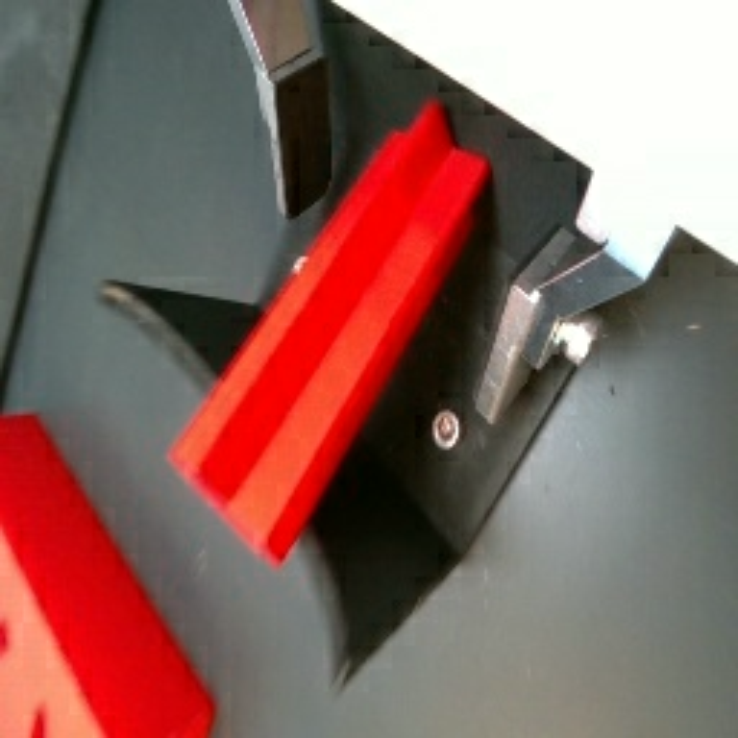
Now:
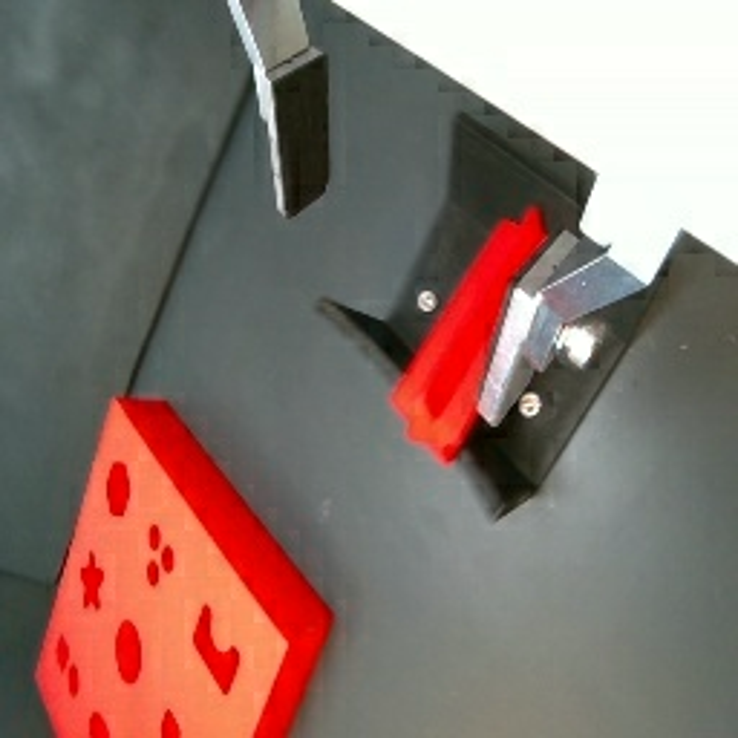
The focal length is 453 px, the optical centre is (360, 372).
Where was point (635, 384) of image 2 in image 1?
[611, 393]
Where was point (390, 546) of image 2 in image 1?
[275, 621]
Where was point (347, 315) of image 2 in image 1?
[155, 305]
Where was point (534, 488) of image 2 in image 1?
[459, 557]
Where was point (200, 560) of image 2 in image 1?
[29, 644]
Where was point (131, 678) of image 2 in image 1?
out of view
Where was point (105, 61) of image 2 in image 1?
out of view
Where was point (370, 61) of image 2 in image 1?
out of view
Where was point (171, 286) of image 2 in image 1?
[34, 270]
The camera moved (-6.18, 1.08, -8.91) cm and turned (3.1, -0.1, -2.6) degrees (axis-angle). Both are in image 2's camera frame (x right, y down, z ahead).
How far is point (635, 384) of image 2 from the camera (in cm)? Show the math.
Same point in image 1: (611, 393)
Lens distortion: small
With the camera's turn undone = (611, 393) rotated by (-3.1, 0.1, 2.6) degrees = (611, 429)
Disparity in y = 429 − 384 = 45 px
Pixels from centre = 429 − 372 = 57 px
Depth = (focal length × move down − pixels from centre × move ahead) ÷ disparity = (453 × 1.08 − 57 × (-8.91)) ÷ 45 = (489.24 − (-507.87)) ÷ 45 = 997.11 ÷ 45 = 22.2 cm
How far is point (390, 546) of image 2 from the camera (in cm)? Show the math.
Same point in image 1: (275, 621)
Lens distortion: small, but non-square pixels can throw off triangulation
Depth ≈ 29.0 cm
